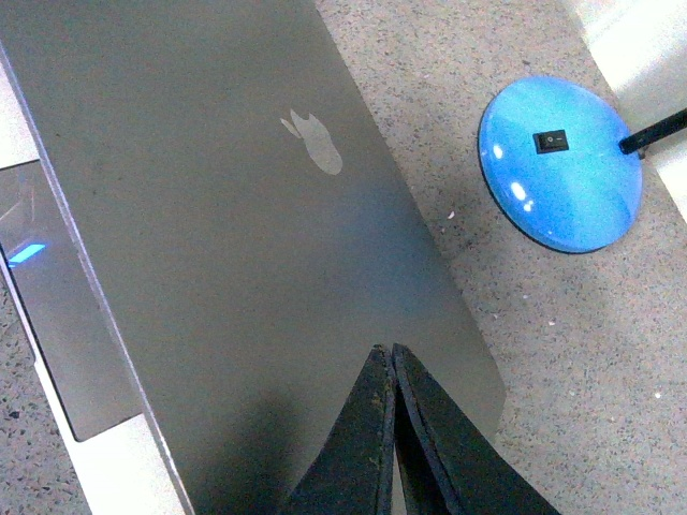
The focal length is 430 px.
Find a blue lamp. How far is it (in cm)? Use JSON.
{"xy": [559, 156], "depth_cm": 29.1}
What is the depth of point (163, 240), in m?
0.10
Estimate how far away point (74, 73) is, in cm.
10.6
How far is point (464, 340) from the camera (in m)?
0.25
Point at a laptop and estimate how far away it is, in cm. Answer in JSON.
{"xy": [228, 224], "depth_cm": 12.3}
